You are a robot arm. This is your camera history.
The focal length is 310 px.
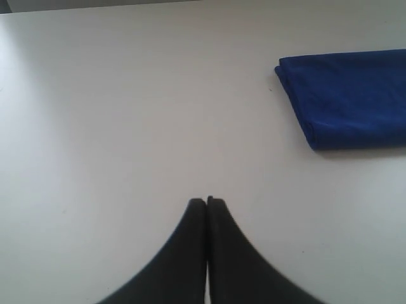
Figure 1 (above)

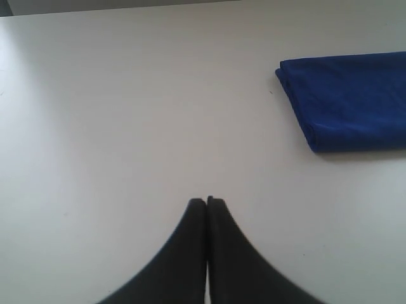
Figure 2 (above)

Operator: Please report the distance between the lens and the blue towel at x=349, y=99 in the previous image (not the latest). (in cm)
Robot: 36.4 centimetres
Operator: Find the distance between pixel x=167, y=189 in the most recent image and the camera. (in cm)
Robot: 28.8 centimetres
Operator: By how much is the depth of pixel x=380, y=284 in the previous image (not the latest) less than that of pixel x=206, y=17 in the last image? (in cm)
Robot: 37.1 centimetres
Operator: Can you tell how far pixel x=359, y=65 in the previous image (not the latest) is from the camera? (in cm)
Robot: 41.8 centimetres
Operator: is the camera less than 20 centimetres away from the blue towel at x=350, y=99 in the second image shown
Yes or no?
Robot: no
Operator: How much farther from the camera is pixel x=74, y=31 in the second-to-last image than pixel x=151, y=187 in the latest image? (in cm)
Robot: 25.4 centimetres
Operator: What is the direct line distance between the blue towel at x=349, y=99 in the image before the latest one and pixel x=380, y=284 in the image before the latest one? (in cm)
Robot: 21.2 centimetres
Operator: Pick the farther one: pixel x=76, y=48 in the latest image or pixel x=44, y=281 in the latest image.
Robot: pixel x=76, y=48 in the latest image
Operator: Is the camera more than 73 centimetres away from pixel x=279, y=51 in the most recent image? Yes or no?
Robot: no
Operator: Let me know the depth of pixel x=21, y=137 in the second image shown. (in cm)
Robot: 34.8 centimetres
